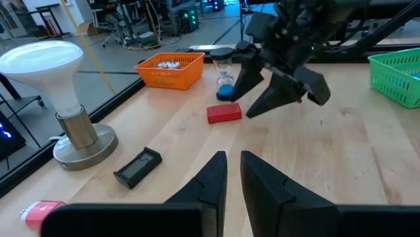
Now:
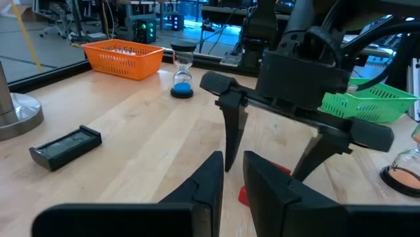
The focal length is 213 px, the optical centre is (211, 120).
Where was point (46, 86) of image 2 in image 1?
[115, 109]
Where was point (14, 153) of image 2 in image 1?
[104, 175]
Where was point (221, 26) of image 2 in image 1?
[260, 5]
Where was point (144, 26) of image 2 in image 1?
[185, 15]
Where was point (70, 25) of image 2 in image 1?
[123, 30]
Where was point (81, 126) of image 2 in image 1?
[145, 148]
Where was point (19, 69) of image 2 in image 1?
[93, 80]
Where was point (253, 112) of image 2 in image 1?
[297, 108]
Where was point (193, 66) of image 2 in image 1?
[233, 64]
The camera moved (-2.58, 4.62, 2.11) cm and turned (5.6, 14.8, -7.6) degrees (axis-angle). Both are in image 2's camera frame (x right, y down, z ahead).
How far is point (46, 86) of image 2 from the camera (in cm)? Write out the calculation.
Match in image 1: (115, 109)
Lens distortion: small
With the camera's turn undone = (115, 109) rotated by (-5.6, -14.8, 7.6) degrees = (40, 111)
Parallax in y = 111 − 86 = 25 px
Pixels from centre = 111 − 120 = -9 px
Depth = (focal length × move down − pixels from centre × move ahead) / parallax = (213 × 4.62 − (-9) × 2.11) / 25 = (984.06 − (-18.99)) / 25 = 1003.05 / 25 = 40.1 cm
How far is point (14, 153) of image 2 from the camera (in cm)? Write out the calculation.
Match in image 1: (104, 175)
Lens distortion: small
With the camera's turn undone = (104, 175) rotated by (-5.6, -14.8, 7.6) degrees = (7, 189)
Parallax in y = 189 − 153 = 36 px
Pixels from centre = 189 − 120 = 69 px
Depth = (focal length × move down − pixels from centre × move ahead) / parallax = (213 × 4.62 − 69 × 2.11) / 36 = (984.06 − 145.59) / 36 = 838.47 / 36 = 23.3 cm
